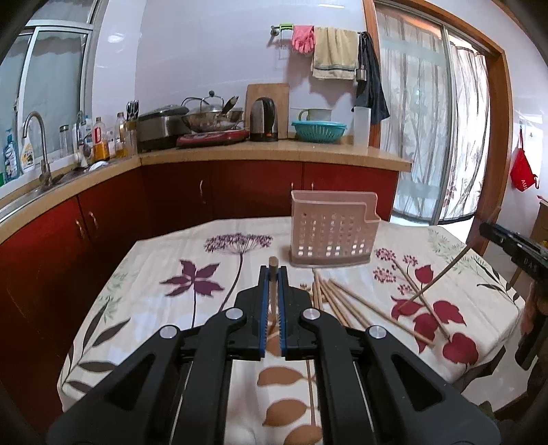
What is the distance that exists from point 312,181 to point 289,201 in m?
0.115

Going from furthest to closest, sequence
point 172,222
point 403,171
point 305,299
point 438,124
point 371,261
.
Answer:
point 438,124 > point 172,222 > point 403,171 > point 371,261 > point 305,299

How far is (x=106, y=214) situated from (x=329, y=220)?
2.551 ft

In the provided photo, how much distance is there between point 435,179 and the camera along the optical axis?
128.2cm

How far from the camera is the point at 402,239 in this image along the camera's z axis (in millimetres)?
516

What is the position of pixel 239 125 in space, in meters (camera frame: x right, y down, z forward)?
(-0.192, -0.534, 1.088)

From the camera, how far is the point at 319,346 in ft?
0.195

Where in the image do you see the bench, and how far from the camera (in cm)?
(154, 301), 31.9 cm

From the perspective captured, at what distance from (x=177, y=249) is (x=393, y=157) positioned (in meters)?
0.810

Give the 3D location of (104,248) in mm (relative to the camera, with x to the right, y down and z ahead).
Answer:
(-640, 102, 609)

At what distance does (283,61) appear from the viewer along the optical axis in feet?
3.270

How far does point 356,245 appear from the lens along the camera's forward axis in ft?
1.342

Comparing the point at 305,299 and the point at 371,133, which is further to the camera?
the point at 371,133

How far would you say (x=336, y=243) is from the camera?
40.2cm

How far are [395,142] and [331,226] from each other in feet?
4.300

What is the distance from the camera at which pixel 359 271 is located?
0.408 metres

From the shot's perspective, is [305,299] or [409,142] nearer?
[305,299]

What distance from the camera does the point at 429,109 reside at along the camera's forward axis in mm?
1088
